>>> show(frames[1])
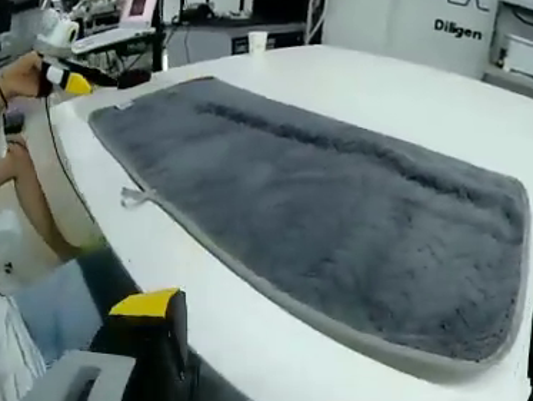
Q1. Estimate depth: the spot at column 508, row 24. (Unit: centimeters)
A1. approximately 160.7 cm

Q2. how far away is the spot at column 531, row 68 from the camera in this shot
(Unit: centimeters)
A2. approximately 141.7 cm

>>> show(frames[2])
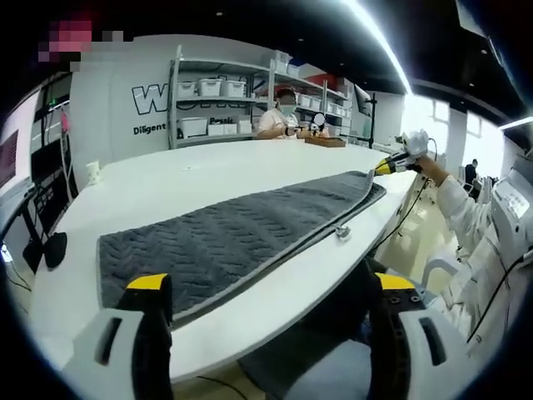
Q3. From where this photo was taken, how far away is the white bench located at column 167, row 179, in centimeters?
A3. approximately 48.9 cm

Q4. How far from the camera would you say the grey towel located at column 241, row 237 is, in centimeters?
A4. approximately 25.0 cm

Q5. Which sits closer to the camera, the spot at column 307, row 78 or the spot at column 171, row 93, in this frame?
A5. the spot at column 171, row 93

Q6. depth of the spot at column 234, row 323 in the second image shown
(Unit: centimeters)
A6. approximately 13.7 cm

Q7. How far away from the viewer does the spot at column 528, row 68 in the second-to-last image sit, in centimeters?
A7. approximately 143.4 cm

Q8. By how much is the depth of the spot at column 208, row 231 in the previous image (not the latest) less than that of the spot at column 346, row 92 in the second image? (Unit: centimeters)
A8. 361.5 cm

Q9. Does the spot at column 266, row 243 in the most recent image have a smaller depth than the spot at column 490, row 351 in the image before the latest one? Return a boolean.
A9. false

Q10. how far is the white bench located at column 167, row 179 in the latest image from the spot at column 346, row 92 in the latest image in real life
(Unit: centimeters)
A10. approximately 511.6 cm

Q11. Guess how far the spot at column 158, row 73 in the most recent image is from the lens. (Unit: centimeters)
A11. approximately 173.9 cm

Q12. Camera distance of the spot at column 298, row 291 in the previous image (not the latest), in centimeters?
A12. approximately 21.8 cm

